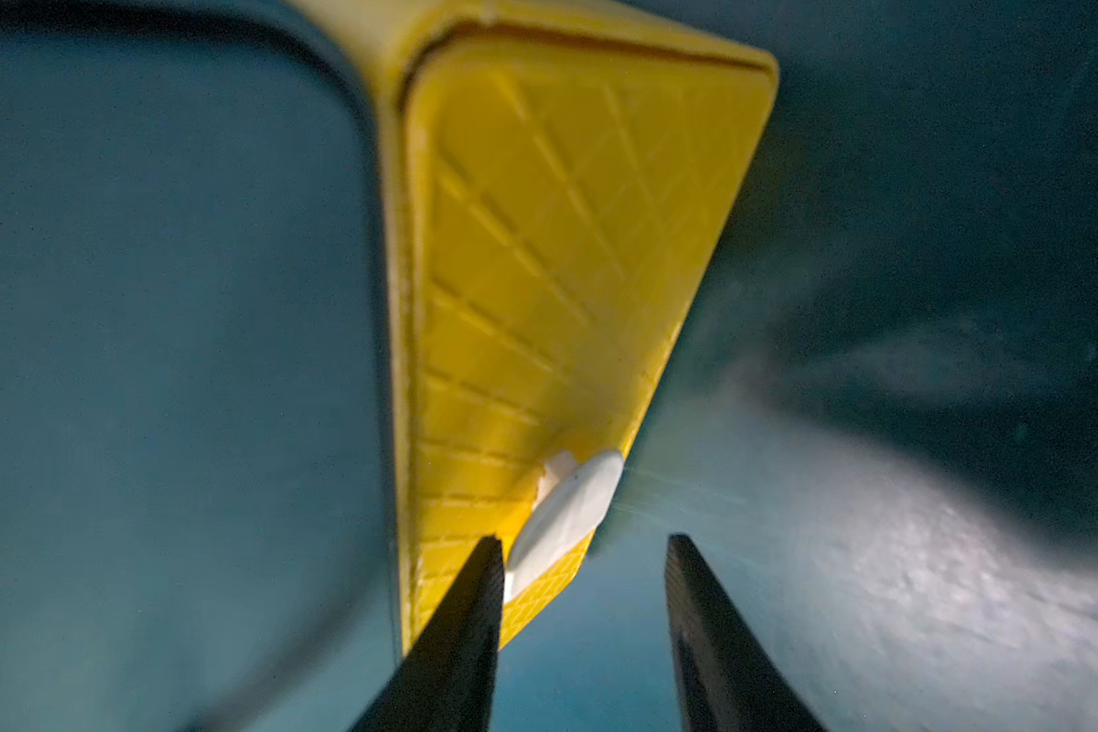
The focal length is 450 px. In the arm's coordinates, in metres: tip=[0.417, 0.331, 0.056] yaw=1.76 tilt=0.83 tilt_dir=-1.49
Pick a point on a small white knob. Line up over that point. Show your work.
Small white knob: at (570, 519)
Where the gripper would land: (705, 488)
Offset right in the picture ≈ -0.012 m
Offset up in the picture ≈ 0.004 m
Picture right, in the arm's axes = (cos(yaw), sin(yaw)) = (cos(1.76), sin(1.76)) = (-0.188, 0.982)
Picture up, in the arm's axes = (-sin(yaw), cos(yaw)) = (-0.982, -0.188)
Move = offset right · picture right + offset up · picture up = -0.012 · (-0.188, 0.982) + 0.004 · (-0.982, -0.188) = (-0.002, -0.013) m
Goal = tip + move = (0.417, 0.331) + (-0.002, -0.013) = (0.415, 0.318) m
Length of the move = √((-0.002)² + (-0.013)²) = 0.013 m
Lined up to begin with (within 0.02 m)? 0.013 < 0.02, so yes
